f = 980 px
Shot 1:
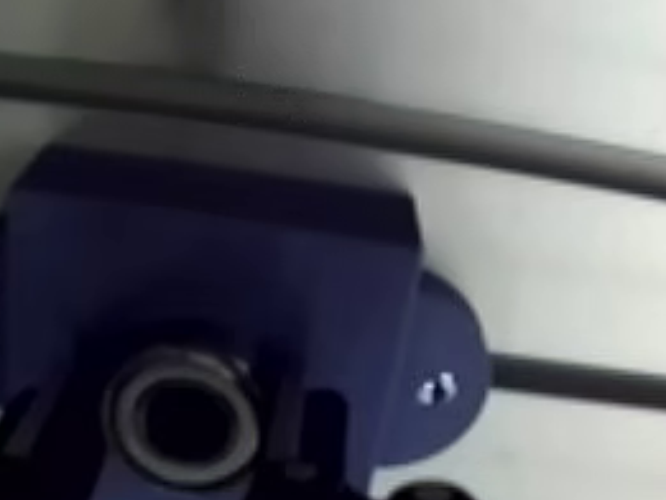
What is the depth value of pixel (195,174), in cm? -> approx. 18.5cm
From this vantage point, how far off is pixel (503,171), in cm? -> approx. 19.3cm
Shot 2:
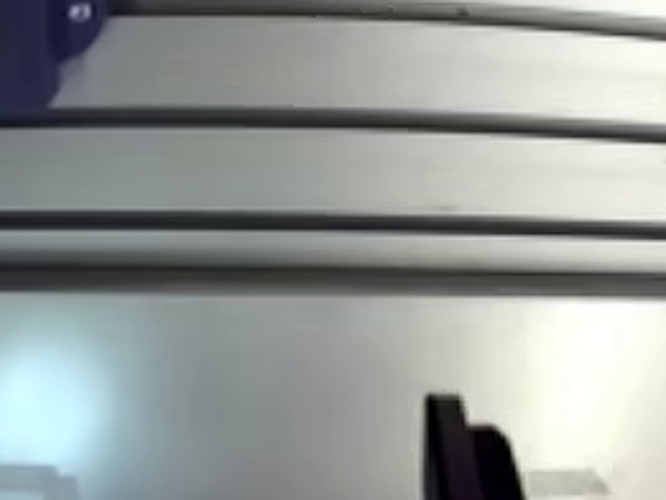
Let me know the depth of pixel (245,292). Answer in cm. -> approx. 45.2cm
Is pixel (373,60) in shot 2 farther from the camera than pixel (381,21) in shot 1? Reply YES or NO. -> YES
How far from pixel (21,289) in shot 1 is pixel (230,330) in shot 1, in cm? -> approx. 4.0cm
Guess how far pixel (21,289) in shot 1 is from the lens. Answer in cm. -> approx. 17.6cm
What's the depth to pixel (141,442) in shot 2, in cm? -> approx. 48.4cm
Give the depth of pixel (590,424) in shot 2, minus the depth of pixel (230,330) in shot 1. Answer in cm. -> 31.6cm
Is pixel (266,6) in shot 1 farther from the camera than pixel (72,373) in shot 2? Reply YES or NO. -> NO
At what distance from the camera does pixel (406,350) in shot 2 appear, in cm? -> approx. 46.7cm
